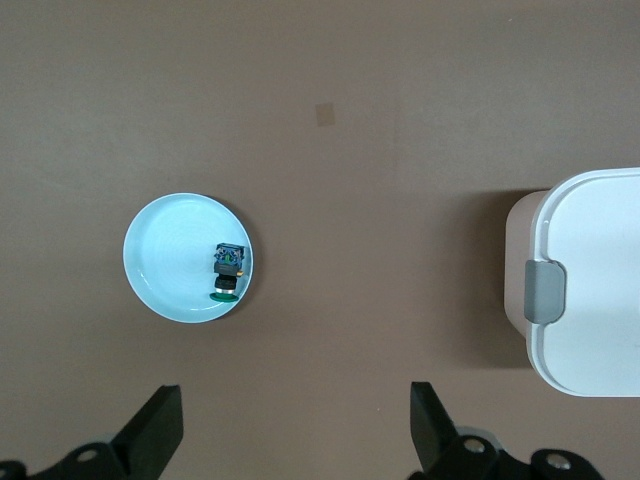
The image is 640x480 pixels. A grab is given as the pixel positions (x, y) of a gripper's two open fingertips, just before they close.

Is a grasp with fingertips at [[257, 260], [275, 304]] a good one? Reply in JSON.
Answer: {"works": false, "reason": "off_balance"}

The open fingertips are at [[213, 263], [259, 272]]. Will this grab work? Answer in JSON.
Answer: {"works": true}

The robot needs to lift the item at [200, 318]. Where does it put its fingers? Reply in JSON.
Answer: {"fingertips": [[210, 275], [227, 319]]}

